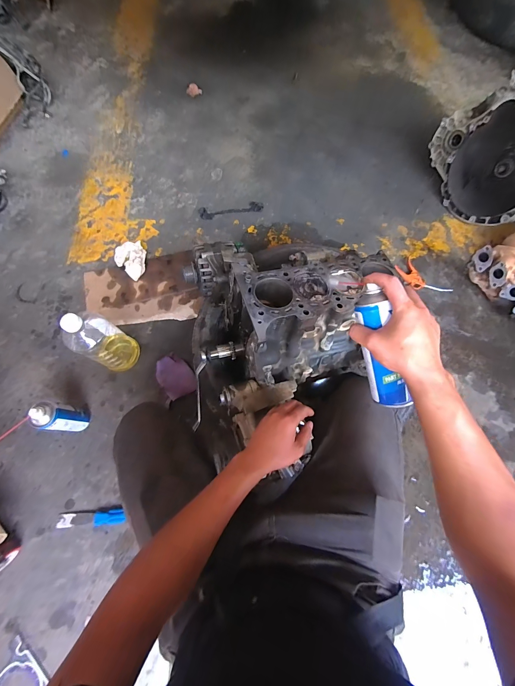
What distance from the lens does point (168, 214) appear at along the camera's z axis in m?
1.089

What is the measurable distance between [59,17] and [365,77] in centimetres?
160.2

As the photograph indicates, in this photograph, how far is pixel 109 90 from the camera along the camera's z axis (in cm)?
132.1

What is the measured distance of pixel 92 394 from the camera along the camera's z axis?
0.849 meters

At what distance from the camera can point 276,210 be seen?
1102 mm

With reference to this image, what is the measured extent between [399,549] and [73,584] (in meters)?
0.769

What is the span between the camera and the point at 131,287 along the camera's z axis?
0.966 meters

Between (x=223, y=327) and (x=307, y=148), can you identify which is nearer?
(x=223, y=327)

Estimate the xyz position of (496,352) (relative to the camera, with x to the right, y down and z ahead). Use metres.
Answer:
(0.790, 0.031, 0.930)

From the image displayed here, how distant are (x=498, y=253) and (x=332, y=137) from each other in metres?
0.825

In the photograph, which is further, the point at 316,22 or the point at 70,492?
the point at 316,22

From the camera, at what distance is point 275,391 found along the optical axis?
590 millimetres

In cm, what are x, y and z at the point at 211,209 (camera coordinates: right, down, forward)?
(-17.7, -51.4, 108.4)

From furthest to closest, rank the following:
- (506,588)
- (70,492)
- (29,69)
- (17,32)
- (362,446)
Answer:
(17,32), (29,69), (70,492), (362,446), (506,588)

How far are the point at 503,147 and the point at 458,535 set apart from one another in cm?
130.0

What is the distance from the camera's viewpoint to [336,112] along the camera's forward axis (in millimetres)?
1318

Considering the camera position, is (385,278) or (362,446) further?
(362,446)

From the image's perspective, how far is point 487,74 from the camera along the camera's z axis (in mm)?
1479

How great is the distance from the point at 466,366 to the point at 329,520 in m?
0.759

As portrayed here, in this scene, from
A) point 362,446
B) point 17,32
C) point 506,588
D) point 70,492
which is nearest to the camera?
point 506,588

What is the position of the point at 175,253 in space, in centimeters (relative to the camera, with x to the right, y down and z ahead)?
(-30.2, -32.9, 103.2)

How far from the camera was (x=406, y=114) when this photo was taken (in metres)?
1.371

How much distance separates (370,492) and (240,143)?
1.359m
